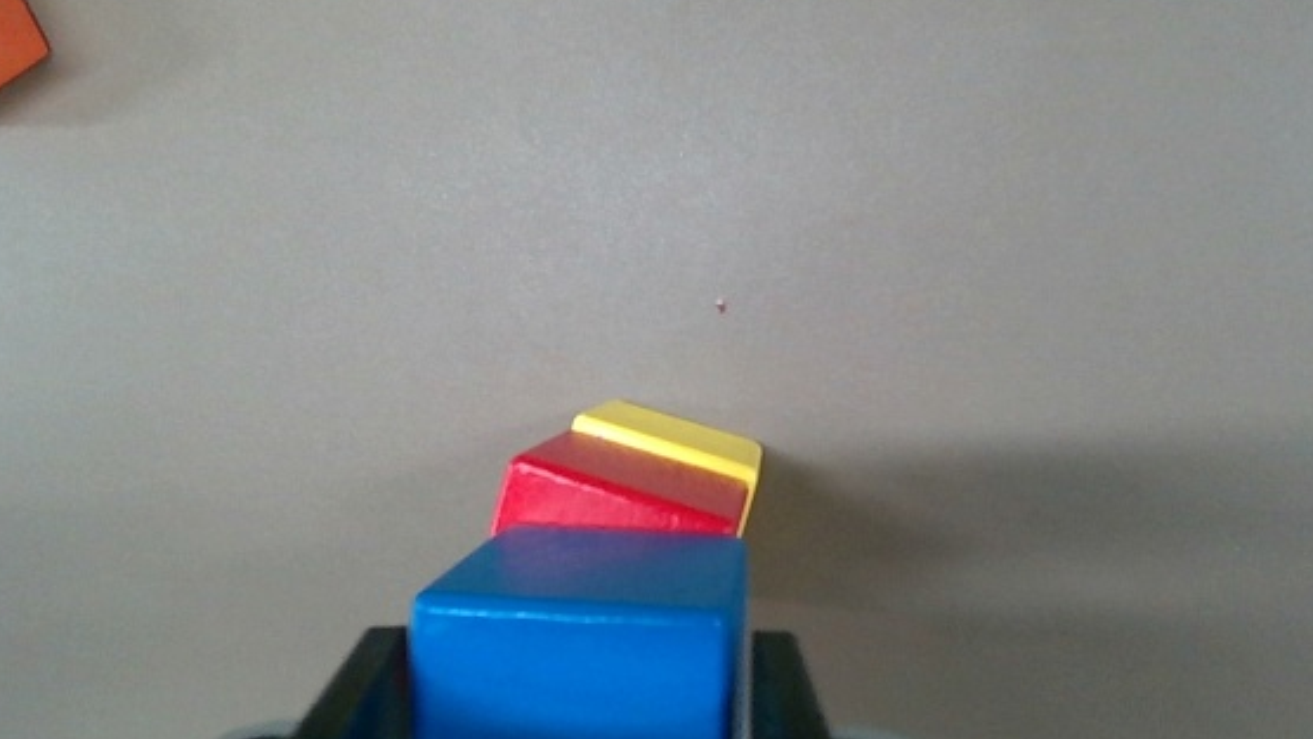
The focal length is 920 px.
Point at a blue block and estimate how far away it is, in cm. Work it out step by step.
Pixel: (577, 721)
Endpoints: (413, 713), (741, 727)
Apparent size = sqrt((741 - 413)^2 + (727 - 713)^2) = 328 px
Actual size ≈ 5.0 cm
Depth = focal length * actual size / apparent size = 920 * 5.0 / 328 = 14.0 cm
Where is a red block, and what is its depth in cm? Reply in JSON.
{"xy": [608, 489], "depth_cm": 19.2}
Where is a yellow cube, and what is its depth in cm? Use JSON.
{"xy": [667, 440], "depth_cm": 24.5}
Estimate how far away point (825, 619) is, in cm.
27.9
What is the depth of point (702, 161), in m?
0.28
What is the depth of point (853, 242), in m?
0.27
